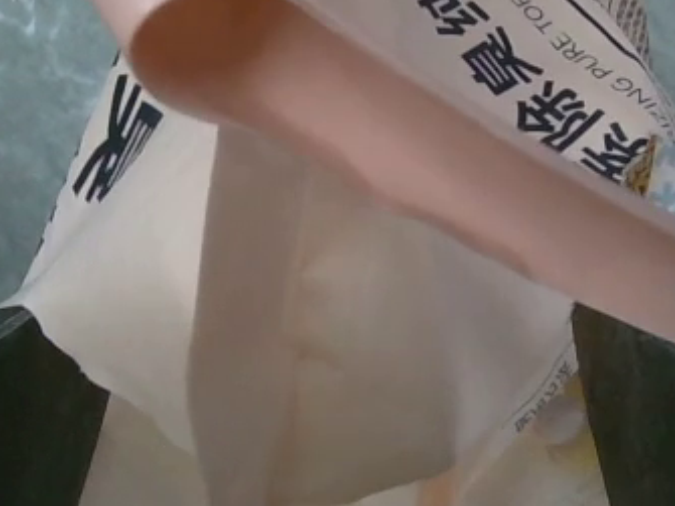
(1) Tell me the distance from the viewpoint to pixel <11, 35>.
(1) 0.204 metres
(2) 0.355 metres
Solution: 2
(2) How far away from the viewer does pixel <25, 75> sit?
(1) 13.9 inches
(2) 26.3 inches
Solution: 1
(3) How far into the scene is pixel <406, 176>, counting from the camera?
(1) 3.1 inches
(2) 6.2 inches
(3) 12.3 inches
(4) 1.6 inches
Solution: 1
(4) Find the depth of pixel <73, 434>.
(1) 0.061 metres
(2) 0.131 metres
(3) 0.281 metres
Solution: 2
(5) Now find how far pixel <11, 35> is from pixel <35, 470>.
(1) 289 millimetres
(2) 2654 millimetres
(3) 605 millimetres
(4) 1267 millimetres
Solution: 1
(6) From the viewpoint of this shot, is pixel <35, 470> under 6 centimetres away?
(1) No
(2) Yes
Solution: 1
